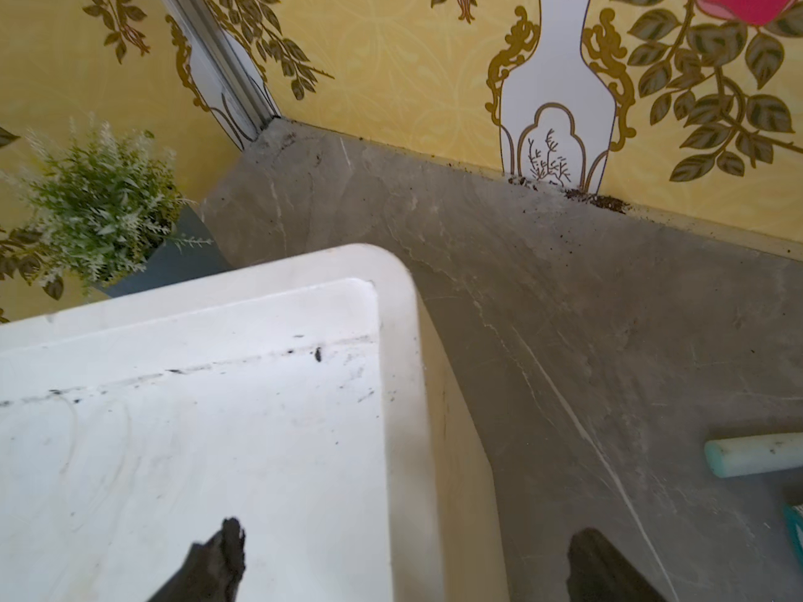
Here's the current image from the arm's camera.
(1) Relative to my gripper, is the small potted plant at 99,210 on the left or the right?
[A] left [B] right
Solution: [A] left
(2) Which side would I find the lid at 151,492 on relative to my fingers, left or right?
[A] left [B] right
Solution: [A] left
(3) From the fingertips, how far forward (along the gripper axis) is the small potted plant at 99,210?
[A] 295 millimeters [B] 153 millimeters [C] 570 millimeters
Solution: [A] 295 millimeters
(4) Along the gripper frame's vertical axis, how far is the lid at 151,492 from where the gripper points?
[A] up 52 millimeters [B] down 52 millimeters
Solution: [B] down 52 millimeters
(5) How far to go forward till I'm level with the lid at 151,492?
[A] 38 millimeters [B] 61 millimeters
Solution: [B] 61 millimeters
